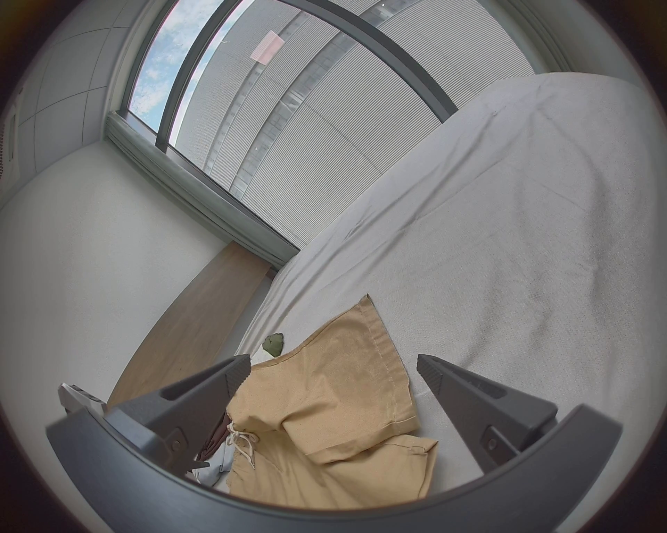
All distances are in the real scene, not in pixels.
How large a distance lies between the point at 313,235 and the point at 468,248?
3.862 feet

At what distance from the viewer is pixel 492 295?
0.149 m

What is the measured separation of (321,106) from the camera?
816 millimetres

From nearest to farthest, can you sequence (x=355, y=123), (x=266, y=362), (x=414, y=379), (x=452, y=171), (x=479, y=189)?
(x=414, y=379) < (x=479, y=189) < (x=452, y=171) < (x=266, y=362) < (x=355, y=123)

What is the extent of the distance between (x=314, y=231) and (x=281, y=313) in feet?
2.532

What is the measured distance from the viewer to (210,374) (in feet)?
0.199

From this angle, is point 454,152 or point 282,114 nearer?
point 454,152

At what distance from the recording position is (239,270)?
4.092 feet

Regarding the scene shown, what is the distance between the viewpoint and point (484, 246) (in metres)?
0.187

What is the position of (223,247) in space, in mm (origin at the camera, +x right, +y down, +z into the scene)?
(-905, -160, 1357)

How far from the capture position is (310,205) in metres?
1.200

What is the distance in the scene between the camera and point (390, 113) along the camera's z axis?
78.7 centimetres

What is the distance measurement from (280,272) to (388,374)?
1299 mm

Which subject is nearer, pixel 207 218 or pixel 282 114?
pixel 282 114

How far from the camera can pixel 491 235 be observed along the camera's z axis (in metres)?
0.186

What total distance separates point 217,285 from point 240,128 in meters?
1.074

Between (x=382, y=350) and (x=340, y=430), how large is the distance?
0.112 m

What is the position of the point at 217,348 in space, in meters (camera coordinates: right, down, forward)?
(-0.661, 0.467, 0.874)

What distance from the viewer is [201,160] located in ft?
3.636

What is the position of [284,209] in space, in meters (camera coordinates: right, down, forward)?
(-0.348, -0.421, 1.250)

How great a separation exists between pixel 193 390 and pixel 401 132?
1209 millimetres

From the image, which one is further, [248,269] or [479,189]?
[248,269]

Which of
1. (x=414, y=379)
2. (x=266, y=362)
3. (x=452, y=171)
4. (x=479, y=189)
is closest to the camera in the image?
(x=414, y=379)
